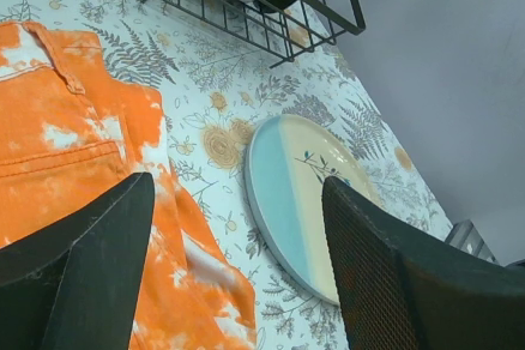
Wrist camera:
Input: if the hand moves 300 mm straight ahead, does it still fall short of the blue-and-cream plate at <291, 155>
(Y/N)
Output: N.
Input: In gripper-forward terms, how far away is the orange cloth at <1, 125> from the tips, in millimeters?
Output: About 87 mm.
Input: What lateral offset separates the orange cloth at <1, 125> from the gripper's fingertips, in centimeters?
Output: Left by 13.3 cm.
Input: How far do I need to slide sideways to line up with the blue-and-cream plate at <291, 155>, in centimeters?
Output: Right by 5.6 cm.
